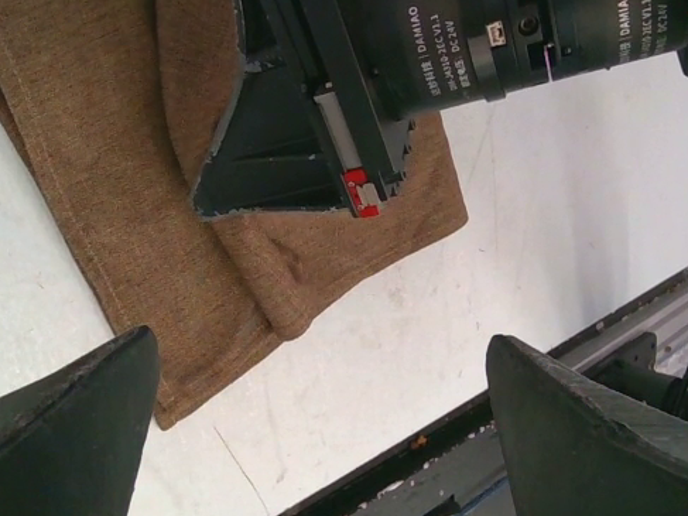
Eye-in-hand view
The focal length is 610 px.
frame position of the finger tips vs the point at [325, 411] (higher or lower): higher
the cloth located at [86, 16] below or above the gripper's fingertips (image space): above
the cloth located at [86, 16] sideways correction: 10cm left
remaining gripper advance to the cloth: 17cm
